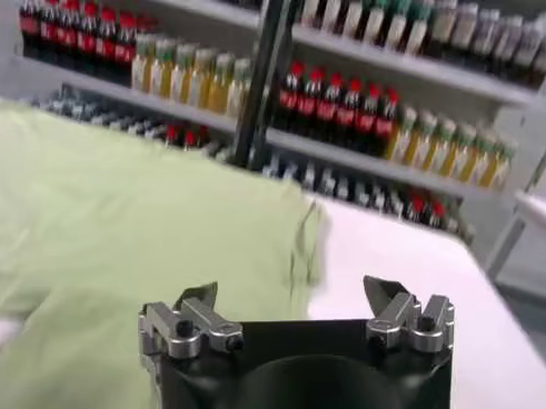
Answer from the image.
Where along the depth axis is the spot at pixel 464,107, counting from the camera?

1.20 m

i need the depth for the spot at pixel 0,27

1.47 m

I want the one farther from the camera, the spot at pixel 192,97 or the spot at pixel 545,122.

The spot at pixel 545,122

In three-dimensional space, how far apart are the spot at pixel 545,122 and the spot at pixel 192,31?

1.36 m

I want to know how far the spot at pixel 489,213 is from the camera.

1.47 m

